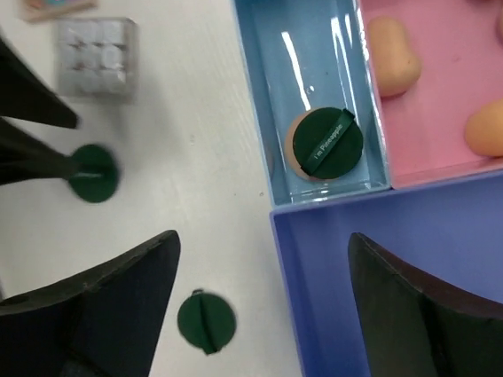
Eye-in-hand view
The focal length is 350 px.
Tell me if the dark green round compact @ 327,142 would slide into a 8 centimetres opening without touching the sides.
yes

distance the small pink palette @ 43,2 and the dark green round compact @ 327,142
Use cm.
28.2 centimetres

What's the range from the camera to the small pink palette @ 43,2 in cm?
30.5 centimetres

